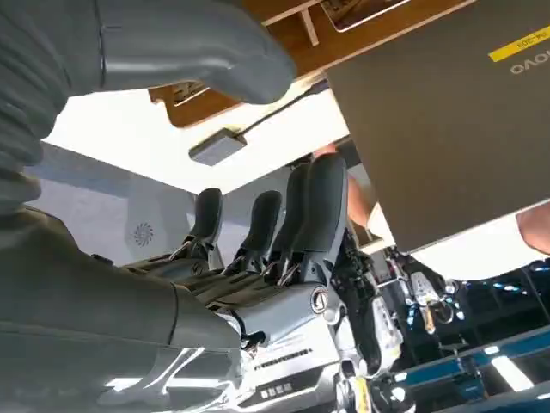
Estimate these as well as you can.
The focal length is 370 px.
Estimate the distance that separates the surface at 363,329 and the surface at 548,21.
Answer:
My estimate is 188.9 cm.
distance from camera to the surface at 357,335?
Answer:
Looks like 198.0 cm.
Next: the surface at 445,44 or the surface at 389,356, which is closer to the camera?
Answer:
The surface at 445,44 is in front.
Depth of the surface at 368,86 from the viewer?
Answer:
Maybe 37.7 cm.
